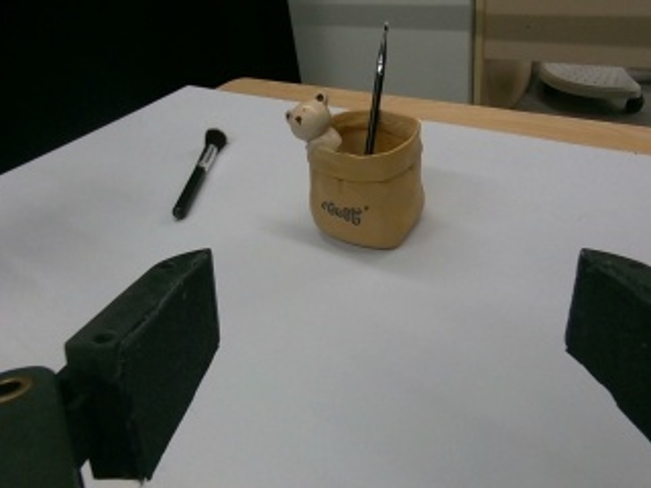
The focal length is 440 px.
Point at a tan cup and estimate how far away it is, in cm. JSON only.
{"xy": [367, 200], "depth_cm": 28.8}
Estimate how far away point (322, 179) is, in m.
0.298
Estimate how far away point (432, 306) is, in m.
0.270
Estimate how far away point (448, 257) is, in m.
0.302
